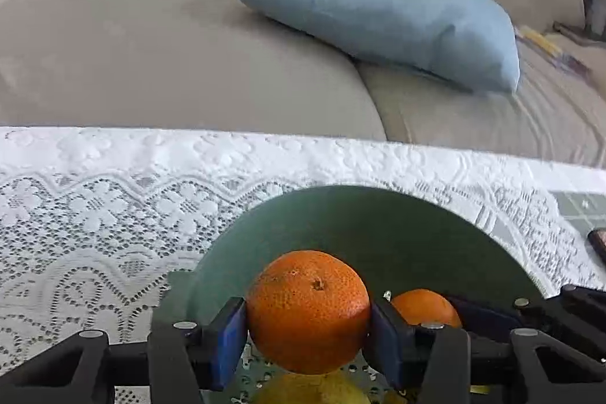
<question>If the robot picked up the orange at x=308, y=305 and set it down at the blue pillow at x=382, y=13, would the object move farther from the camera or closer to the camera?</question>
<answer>Farther</answer>
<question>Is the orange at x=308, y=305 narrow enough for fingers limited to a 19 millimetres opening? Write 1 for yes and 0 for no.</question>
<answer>0</answer>
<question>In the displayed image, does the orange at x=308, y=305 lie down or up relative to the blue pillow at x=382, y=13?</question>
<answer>Down</answer>
